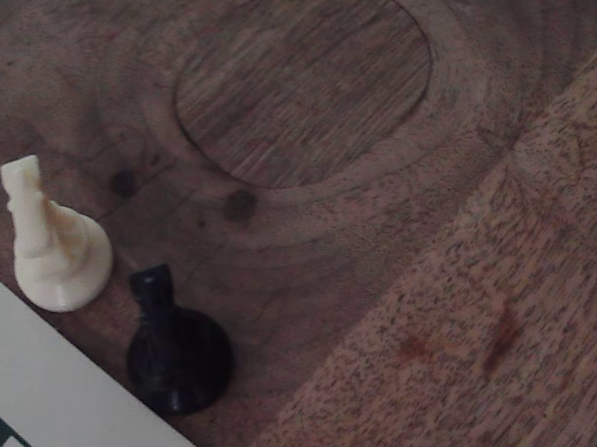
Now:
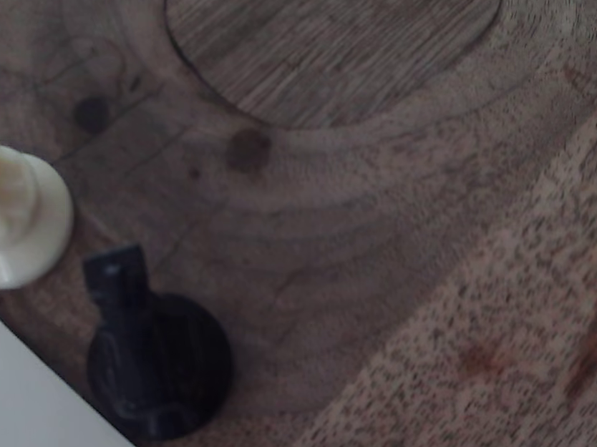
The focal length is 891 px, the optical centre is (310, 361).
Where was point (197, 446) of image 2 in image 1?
[208, 418]
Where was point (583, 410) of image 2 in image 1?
[498, 380]
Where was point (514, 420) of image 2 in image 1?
[443, 389]
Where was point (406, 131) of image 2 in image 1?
[354, 185]
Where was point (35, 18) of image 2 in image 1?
[74, 111]
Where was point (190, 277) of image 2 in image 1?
[200, 298]
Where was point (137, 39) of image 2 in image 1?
[153, 126]
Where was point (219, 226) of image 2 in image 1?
[220, 260]
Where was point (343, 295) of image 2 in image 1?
[313, 305]
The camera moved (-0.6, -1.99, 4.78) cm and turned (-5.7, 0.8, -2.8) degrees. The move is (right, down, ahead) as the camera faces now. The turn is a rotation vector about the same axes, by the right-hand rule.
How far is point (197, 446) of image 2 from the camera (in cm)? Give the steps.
Match in image 1: (208, 418)
Lens distortion: small
Corrected for the turn = (208, 418) rotated by (5.7, -0.8, 2.8) degrees = (195, 324)
Disparity in y = 324 - 446 = -122 px
Pixels from centre = 324 - 361 = -37 px
Depth = (focal length * move down - pixels from centre * move ahead) / disparity = (891 * (-1.99) - (-37) * 4.78) / (-122) = (-1773.09 - (-176.86)) / (-122) = -1596.23 / (-122) = 13.1 cm
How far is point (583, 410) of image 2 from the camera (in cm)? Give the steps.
Match in image 1: (498, 380)
Lens distortion: too large to triangulate
Depth by eye ≈ 13.4 cm
